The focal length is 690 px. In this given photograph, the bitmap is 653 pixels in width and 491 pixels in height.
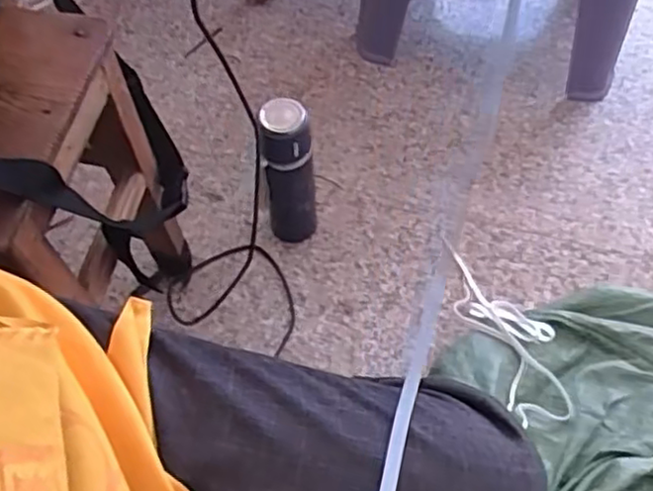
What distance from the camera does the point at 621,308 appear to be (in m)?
0.877

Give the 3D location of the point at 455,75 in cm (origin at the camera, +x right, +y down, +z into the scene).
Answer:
(20.5, -27.0, 109.3)

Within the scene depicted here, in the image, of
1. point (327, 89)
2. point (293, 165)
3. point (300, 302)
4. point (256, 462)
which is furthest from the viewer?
point (327, 89)

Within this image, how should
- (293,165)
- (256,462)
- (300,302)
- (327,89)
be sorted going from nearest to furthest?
(256,462) < (293,165) < (300,302) < (327,89)

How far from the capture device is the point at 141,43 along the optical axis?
1.112 m

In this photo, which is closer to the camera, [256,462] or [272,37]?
[256,462]

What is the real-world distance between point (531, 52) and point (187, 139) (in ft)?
1.861

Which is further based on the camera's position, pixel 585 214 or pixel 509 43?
pixel 509 43

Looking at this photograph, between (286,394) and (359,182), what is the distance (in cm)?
62.5

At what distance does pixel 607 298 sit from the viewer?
0.888 metres

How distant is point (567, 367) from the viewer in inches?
33.83

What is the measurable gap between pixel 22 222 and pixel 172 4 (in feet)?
2.551

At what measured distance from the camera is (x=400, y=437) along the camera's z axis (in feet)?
1.300

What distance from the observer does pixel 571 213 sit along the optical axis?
0.981 metres

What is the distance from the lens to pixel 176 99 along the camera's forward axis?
1073 mm

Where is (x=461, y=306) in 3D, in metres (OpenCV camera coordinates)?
(0.175, 0.079, 0.893)

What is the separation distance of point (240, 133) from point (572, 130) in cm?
50.1

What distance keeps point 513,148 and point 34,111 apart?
705 mm

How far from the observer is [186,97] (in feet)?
3.535

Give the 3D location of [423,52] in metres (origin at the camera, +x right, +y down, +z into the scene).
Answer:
(0.158, -0.313, 1.116)

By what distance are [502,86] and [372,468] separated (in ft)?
2.705

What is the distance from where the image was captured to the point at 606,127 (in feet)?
3.424

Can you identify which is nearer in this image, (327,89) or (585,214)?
(585,214)
